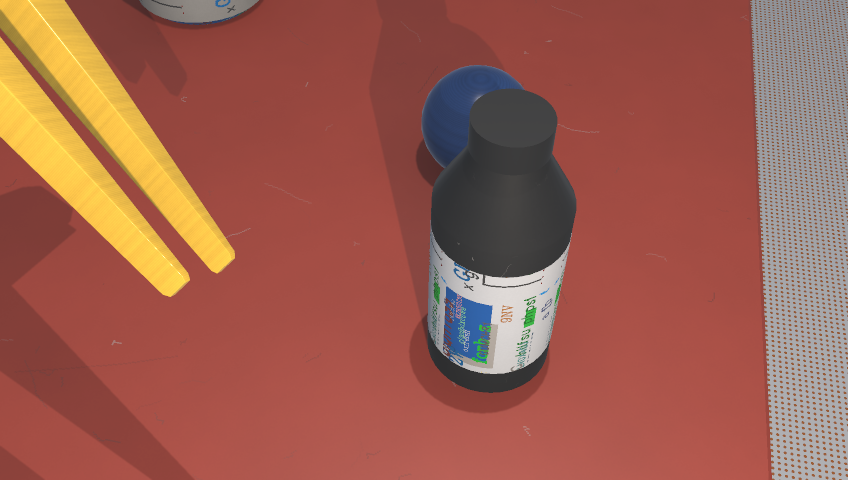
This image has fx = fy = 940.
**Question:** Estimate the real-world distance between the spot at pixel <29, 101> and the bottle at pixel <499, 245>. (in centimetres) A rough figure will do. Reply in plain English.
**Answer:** They're about 16 cm apart.

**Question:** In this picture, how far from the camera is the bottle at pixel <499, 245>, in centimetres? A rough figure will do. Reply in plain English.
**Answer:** Somewhere near 33 cm.

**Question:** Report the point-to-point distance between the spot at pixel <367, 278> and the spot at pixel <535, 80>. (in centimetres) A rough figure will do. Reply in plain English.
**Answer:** I'd say 17 cm.

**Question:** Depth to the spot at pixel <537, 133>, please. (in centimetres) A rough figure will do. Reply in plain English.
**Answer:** I'd say 32 cm.

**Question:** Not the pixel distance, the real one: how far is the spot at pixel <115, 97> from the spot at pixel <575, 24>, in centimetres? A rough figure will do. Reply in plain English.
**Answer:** It's about 35 cm.

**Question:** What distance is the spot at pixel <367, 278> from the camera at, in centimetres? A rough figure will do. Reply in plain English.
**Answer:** Looks like 44 cm.

